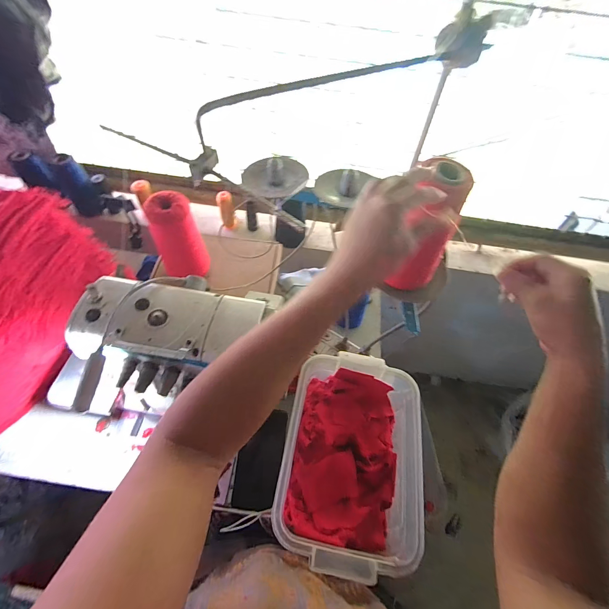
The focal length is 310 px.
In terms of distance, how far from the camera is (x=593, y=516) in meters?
0.25

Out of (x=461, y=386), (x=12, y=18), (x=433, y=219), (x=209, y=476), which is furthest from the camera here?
(x=461, y=386)

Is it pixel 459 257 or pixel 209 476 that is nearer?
pixel 209 476

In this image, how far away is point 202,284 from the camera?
1.745ft

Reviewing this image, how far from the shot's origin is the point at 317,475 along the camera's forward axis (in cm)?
47.9

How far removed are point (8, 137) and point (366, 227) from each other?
117.4cm

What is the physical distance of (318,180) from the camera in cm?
55.4

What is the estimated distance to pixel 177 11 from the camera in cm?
61.5

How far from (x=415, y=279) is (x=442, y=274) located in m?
0.06

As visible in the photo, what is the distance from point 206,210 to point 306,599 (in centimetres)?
92.4

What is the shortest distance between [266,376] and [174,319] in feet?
0.81

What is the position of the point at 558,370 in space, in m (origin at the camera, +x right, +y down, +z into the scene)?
(0.231, 0.060, 0.278)

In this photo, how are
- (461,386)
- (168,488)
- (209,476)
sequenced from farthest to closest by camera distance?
(461,386) > (209,476) > (168,488)

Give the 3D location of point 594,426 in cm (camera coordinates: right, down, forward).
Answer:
(24.8, 10.5, 26.1)

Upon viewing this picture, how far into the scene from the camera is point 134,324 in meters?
0.45

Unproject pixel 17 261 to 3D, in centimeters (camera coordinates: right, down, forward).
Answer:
(-55.2, -8.2, 58.8)

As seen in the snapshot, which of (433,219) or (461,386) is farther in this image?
(461,386)

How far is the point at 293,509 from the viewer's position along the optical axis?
42.9cm

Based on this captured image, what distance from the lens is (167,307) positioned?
46.9 centimetres

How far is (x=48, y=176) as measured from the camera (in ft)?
3.00

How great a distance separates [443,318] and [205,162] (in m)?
1.40

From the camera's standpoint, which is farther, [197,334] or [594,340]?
[197,334]

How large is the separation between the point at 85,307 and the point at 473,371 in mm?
1513
